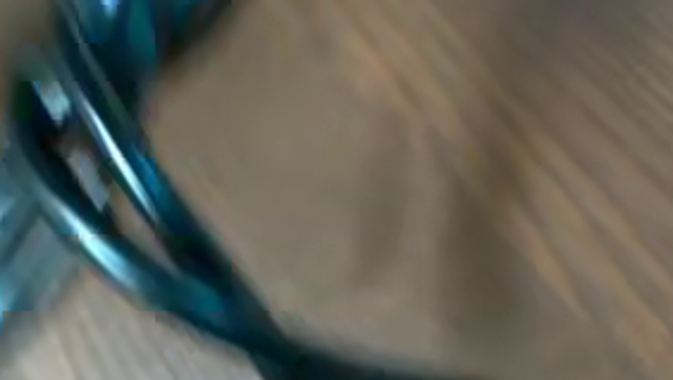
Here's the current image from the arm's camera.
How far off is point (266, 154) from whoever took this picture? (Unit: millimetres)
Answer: 352 millimetres
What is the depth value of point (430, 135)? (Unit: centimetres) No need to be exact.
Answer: 34 centimetres
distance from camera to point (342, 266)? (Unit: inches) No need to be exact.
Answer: 13 inches
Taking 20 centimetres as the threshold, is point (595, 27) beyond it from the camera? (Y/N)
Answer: Y
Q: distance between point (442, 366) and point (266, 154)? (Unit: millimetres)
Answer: 125 millimetres
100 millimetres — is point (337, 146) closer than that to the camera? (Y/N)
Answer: N
